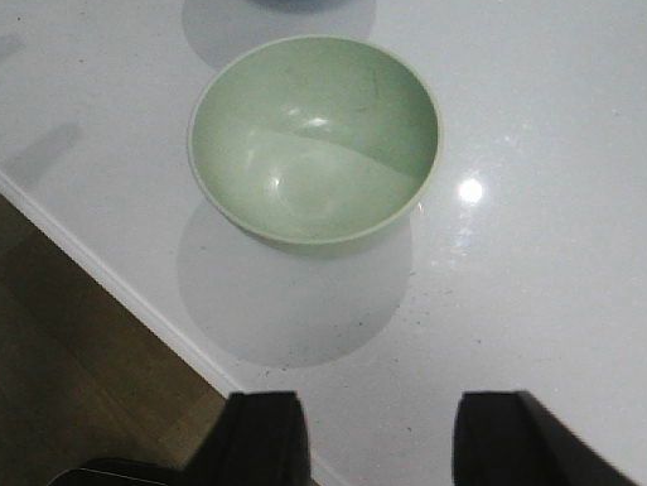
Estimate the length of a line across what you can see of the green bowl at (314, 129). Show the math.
Real span ≈ 12.7 cm
Opposite edges: (189, 140), (437, 140)
Span in pixels = 437 − 189 = 248 px
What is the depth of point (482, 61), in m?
0.431
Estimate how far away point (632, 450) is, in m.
0.323
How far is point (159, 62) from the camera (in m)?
0.425
